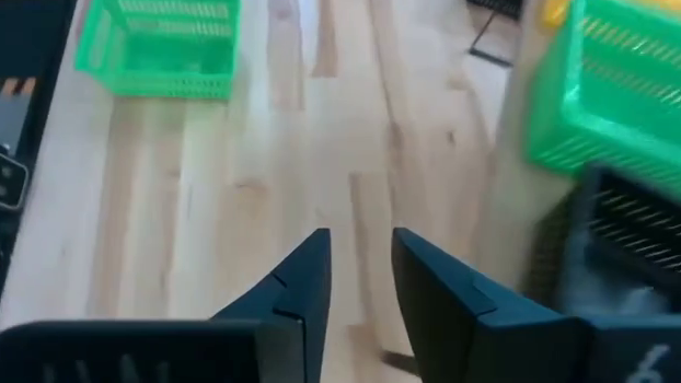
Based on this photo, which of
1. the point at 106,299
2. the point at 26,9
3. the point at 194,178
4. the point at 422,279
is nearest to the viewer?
the point at 422,279

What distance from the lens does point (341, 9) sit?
1.588 feet

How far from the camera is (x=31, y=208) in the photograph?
340mm

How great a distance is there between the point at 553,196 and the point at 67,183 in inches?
17.04

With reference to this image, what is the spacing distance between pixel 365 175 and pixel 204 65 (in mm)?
232

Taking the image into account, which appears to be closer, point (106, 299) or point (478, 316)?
point (478, 316)

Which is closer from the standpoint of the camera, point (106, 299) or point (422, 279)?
point (422, 279)

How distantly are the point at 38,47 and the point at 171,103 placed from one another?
17.1 cm

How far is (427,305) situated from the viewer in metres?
0.081

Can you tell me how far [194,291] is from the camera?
33.2cm

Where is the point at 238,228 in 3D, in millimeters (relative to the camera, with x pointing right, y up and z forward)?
(-103, -37, 358)

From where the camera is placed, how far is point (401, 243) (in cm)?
9.7

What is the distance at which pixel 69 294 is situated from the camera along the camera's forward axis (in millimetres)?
317

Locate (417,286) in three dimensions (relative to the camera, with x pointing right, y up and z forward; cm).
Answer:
(1.8, -2.3, 8.6)

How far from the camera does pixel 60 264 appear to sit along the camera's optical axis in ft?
1.066

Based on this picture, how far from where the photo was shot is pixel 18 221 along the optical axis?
0.332m

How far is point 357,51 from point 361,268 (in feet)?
0.904

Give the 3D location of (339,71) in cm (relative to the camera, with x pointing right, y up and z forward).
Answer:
(-0.1, 14.9, 44.5)

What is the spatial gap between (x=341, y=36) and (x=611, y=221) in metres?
0.375

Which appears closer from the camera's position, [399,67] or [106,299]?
[106,299]

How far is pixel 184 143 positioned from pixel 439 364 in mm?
372

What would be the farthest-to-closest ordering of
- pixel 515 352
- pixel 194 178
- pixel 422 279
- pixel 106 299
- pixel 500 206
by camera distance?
pixel 194 178
pixel 106 299
pixel 500 206
pixel 422 279
pixel 515 352

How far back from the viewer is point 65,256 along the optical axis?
1.077 ft
